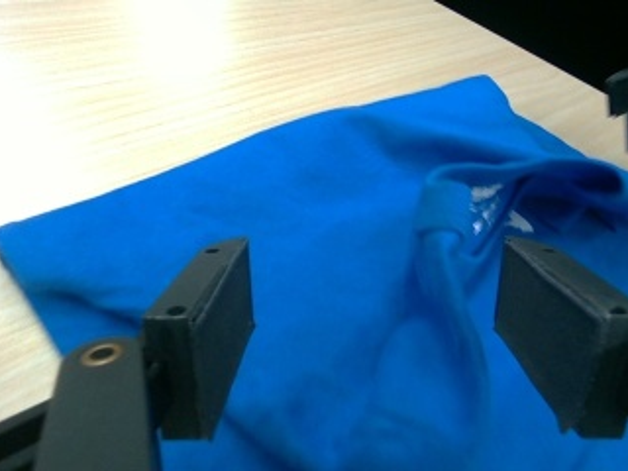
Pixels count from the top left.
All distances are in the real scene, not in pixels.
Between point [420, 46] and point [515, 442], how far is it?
33.9 cm

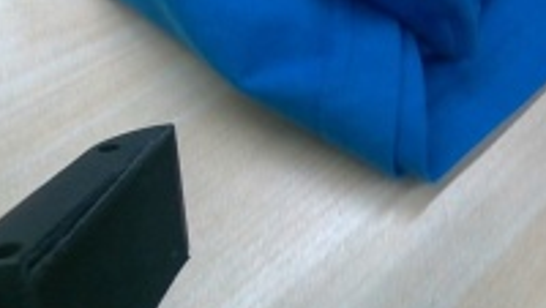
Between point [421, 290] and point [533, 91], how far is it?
6.6 cm

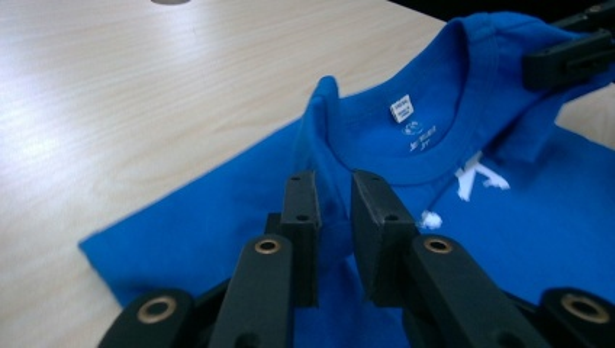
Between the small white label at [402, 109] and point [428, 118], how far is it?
2.1 cm

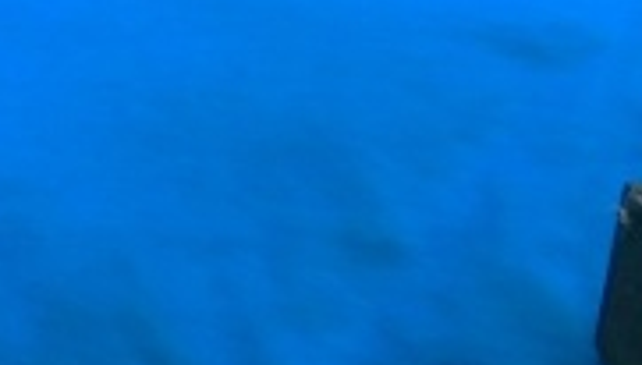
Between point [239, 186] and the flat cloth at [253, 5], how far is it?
3.6 cm

